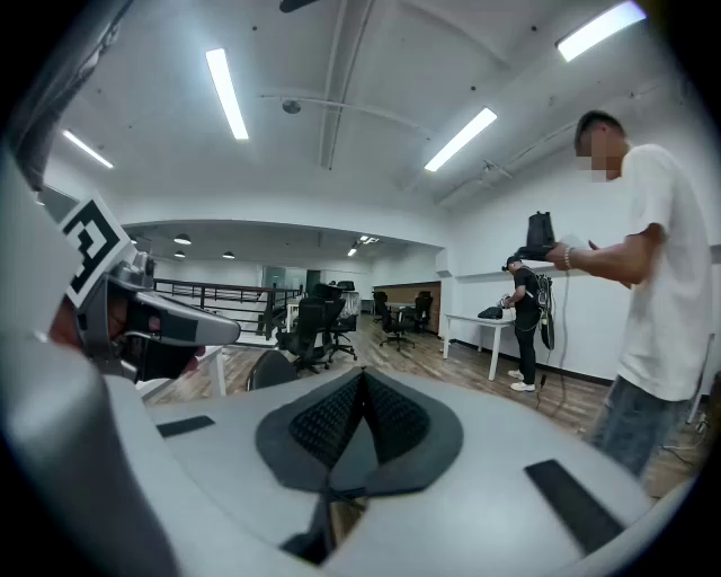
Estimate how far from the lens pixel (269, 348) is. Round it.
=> The camera sees pixel (269, 348) at a depth of 2.6 m.
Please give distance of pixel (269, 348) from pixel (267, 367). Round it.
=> The 3D distance between pixel (269, 348) and pixel (267, 367) comes to 2.6 m.
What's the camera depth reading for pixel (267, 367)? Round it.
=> The distance from the camera to pixel (267, 367) is 0.5 m.
